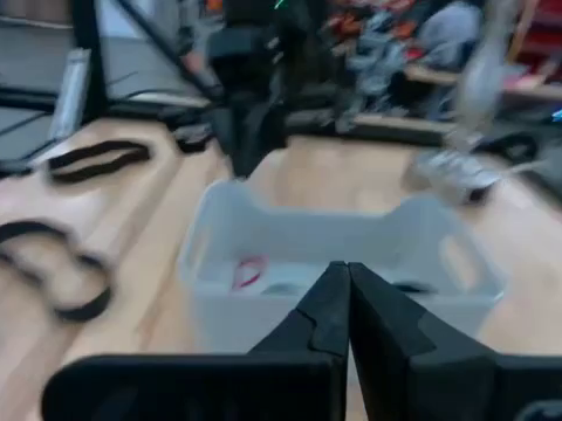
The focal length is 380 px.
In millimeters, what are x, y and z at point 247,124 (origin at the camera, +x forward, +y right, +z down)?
(359, -30, -80)

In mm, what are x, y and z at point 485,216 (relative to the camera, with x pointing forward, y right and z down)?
(439, 246, 8)

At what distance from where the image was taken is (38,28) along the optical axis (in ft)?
13.290

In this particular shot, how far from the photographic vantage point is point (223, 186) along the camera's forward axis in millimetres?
290

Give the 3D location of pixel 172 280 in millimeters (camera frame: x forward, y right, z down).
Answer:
(306, -85, 55)

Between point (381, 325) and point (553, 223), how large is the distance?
484mm

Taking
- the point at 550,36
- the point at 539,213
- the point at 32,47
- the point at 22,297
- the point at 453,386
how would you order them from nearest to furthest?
1. the point at 453,386
2. the point at 22,297
3. the point at 539,213
4. the point at 550,36
5. the point at 32,47

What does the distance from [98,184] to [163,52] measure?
0.257 meters

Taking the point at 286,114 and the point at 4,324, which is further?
the point at 286,114

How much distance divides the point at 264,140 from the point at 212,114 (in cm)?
6.0

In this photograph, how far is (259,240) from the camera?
0.320 meters

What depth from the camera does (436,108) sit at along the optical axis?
1.985 meters

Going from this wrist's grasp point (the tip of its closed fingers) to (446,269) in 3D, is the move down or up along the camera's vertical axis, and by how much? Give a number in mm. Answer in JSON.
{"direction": "down", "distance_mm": 25}

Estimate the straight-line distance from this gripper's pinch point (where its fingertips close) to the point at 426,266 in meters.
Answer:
0.217

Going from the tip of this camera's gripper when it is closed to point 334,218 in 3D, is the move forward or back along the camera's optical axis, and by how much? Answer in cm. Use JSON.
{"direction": "forward", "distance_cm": 20.3}

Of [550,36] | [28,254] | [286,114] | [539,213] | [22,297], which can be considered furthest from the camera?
[550,36]

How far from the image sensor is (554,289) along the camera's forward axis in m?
0.330

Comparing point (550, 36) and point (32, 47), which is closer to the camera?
point (550, 36)

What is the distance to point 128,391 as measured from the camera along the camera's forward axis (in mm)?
36

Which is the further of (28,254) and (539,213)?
(539,213)

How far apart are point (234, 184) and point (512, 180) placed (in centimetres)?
45.3

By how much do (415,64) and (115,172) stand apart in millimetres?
1728

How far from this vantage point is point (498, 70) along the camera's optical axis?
0.421 m

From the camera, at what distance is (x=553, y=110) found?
305.4 cm

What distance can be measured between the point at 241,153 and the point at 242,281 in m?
0.113

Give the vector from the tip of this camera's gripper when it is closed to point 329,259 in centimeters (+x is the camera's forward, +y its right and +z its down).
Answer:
(22.1, 2.4, 2.4)

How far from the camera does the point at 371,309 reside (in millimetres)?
74
